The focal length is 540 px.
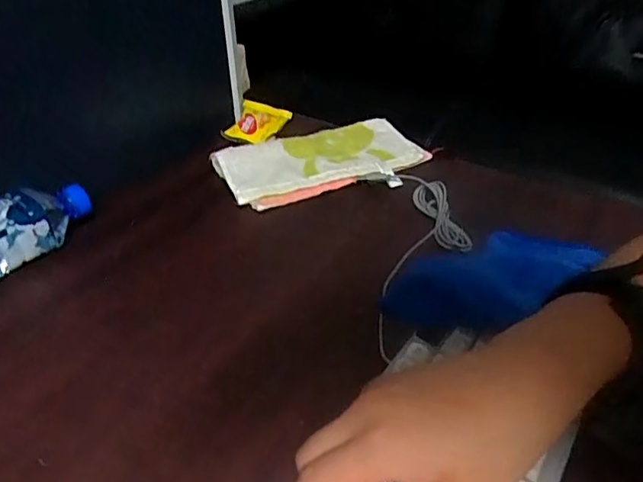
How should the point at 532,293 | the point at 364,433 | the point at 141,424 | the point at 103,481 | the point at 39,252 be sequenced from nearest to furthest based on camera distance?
1. the point at 364,433
2. the point at 103,481
3. the point at 141,424
4. the point at 532,293
5. the point at 39,252

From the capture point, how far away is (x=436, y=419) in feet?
0.771

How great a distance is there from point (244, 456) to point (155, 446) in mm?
60

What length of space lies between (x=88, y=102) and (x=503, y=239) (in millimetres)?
429

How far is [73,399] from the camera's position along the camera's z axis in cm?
39.8

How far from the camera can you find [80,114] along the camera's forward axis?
0.545 metres

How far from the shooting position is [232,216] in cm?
58.0

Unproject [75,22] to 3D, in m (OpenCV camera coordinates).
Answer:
(-0.240, -0.214, 0.526)

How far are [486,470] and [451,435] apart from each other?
21 mm

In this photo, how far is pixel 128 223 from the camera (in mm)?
551

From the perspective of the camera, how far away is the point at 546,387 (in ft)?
0.815

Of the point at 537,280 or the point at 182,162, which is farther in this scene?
the point at 182,162

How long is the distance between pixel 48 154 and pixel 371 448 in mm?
455

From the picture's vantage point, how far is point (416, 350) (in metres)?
0.400

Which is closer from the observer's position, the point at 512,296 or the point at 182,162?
the point at 512,296

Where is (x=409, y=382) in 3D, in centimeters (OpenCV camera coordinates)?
(4.1, 6.7, 25.4)

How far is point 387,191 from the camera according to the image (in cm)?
62.3

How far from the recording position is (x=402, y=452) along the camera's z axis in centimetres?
23.2

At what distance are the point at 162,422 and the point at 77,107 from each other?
0.339 meters

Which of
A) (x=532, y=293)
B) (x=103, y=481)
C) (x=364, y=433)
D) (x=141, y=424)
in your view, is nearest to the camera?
(x=364, y=433)

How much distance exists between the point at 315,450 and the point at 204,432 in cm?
14.5

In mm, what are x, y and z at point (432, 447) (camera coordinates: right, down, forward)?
(48, 89, 232)

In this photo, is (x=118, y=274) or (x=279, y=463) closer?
(x=279, y=463)
